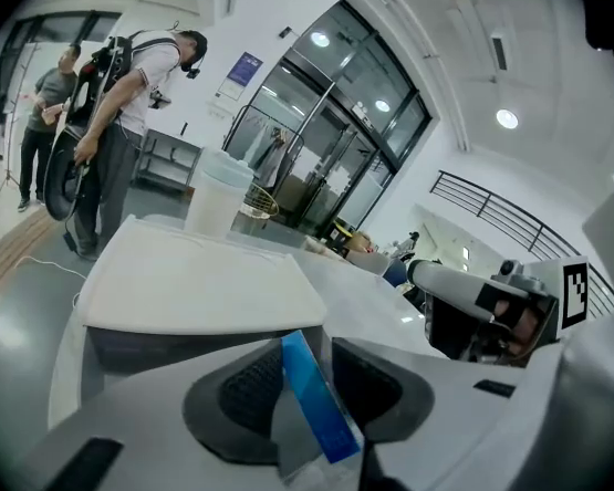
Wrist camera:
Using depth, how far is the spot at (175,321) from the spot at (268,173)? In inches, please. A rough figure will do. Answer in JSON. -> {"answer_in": 95}
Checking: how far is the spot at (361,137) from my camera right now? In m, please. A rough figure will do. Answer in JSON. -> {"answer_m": 2.94}
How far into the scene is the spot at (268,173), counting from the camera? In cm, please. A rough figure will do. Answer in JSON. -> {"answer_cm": 221}
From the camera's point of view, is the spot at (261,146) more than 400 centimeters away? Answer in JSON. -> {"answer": false}
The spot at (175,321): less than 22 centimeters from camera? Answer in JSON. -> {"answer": true}
